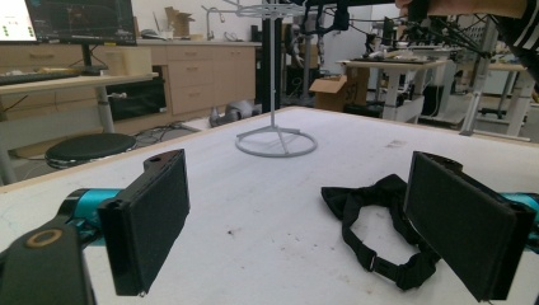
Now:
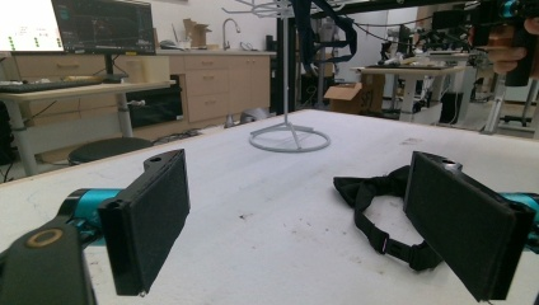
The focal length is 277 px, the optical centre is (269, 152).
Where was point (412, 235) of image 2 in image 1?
[400, 250]
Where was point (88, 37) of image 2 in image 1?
[63, 26]
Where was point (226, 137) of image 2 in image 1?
[213, 140]
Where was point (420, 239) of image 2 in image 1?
[408, 255]
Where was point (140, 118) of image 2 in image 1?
[121, 111]
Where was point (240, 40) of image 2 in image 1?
[225, 29]
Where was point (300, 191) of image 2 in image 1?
[288, 201]
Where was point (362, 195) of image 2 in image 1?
[350, 207]
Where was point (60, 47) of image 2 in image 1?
[32, 37]
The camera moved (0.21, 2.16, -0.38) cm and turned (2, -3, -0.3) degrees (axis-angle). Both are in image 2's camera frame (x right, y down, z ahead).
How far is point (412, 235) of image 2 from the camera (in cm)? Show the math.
Same point in image 1: (400, 250)
Lens distortion: small
Without the rotation = (400, 250) rotated by (-2, 3, 0.3) degrees = (420, 265)
Disparity in y = 265 - 235 = 30 px
Pixels from centre = 265 - 152 = 113 px
Depth = (focal length × move down - pixels from centre × move ahead) / disparity = (277 × 2.16 - 113 × (-0.38)) / 30 = (598.32 - (-42.94)) / 30 = 641.26 / 30 = 21.4 cm
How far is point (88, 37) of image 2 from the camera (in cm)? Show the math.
Same point in image 1: (63, 26)
Lens distortion: small
Without the rotation = (63, 26) rotated by (-2, 3, 0.3) degrees = (88, 41)
Disparity in y = 41 - 37 = 4 px, too small to triangulate
Estimated depth ≈ 157.2 cm
